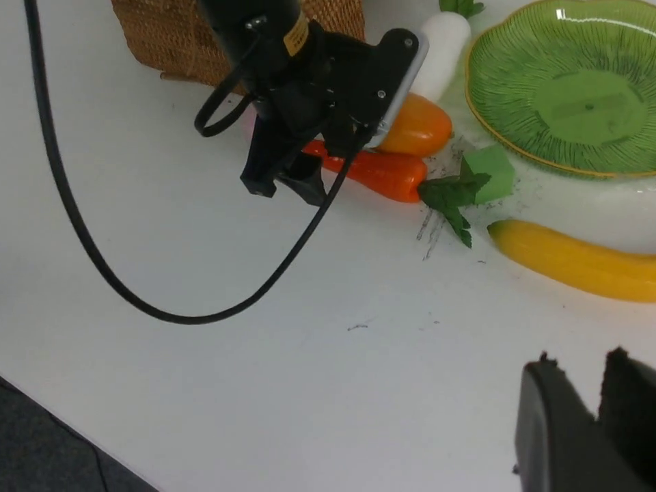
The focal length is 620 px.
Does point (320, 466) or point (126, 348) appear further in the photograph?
point (126, 348)

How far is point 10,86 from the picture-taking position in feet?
2.380

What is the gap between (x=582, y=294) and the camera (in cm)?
49.6

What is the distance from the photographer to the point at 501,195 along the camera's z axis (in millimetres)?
554

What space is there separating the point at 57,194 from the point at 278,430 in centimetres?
33.8

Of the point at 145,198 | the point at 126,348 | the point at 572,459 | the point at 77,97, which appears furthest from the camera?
the point at 77,97

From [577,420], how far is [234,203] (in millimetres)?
517

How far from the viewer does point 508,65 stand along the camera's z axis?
63.5 centimetres

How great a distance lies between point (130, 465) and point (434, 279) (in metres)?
0.276

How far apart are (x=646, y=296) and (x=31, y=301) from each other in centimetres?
50.7

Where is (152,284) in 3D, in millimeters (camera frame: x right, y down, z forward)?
(-153, 34, 543)

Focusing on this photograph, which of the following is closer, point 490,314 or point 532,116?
point 490,314

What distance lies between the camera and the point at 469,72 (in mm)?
600

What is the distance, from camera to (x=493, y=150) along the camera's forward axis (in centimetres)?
54.8

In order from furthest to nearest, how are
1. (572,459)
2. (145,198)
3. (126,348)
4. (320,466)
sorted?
(145,198)
(126,348)
(320,466)
(572,459)

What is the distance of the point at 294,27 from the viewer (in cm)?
38.4

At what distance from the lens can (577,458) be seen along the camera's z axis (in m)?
0.081

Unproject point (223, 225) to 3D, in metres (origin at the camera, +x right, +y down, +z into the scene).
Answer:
(-0.097, -0.019, 0.573)

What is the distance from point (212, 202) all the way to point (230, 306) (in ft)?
0.388

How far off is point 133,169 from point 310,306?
0.247 meters

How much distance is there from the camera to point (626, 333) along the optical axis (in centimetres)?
47.3

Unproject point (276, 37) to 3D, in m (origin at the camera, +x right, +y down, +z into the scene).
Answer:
(-0.031, -0.125, 0.377)

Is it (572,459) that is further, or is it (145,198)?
(145,198)
